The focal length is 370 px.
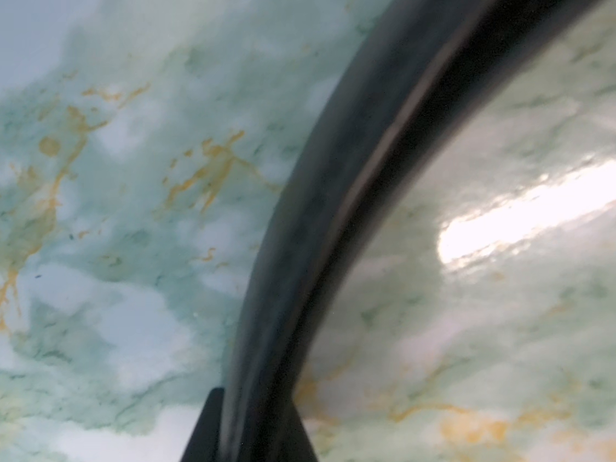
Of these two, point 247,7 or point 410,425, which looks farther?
point 410,425

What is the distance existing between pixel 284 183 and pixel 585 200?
53 mm

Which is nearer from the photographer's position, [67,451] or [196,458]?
[196,458]

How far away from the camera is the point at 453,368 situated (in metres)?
0.091

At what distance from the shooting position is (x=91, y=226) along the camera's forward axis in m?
0.080

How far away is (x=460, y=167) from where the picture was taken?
73mm

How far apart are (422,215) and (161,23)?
0.061 metres

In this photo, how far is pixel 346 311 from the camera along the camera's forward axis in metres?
0.087

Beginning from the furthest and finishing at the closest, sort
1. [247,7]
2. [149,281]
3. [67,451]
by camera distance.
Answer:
1. [67,451]
2. [149,281]
3. [247,7]

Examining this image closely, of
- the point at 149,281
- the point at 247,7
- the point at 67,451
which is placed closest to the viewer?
the point at 247,7

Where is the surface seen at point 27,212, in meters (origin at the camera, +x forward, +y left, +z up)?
(0.079, 0.068, 0.004)

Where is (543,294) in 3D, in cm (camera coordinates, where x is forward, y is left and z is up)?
(8.3, -4.5, -1.1)

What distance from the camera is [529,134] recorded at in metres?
0.071

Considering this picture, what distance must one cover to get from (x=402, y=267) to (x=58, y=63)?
0.267 ft

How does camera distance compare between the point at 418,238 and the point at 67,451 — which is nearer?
the point at 418,238

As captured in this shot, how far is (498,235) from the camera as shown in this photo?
0.078 meters

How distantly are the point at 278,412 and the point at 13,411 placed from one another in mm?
99

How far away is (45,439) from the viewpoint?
111 mm

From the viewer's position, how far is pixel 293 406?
0.089m

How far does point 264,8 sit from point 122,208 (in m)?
0.050

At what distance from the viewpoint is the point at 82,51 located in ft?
0.212

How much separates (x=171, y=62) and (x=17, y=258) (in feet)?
0.213

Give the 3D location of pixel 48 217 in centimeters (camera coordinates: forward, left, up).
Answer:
(8.0, 6.3, 0.3)
